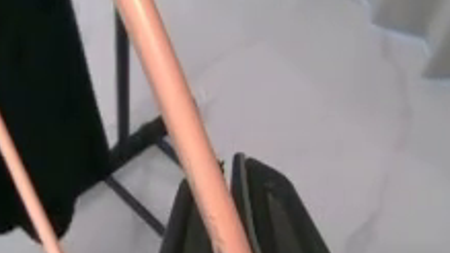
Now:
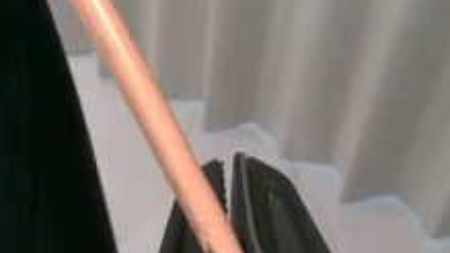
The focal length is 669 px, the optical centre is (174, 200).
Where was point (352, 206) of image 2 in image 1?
[436, 80]
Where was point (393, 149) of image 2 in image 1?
out of view
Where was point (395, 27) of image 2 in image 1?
out of view
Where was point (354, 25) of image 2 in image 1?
out of view
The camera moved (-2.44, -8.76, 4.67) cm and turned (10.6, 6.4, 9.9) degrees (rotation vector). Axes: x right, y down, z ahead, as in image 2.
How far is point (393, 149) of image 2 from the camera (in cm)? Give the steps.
Same point in image 1: out of view, so can't triangulate
Depth ≈ 152.7 cm
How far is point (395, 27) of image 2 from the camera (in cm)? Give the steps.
Same point in image 1: out of view, so can't triangulate
Depth ≈ 132.3 cm
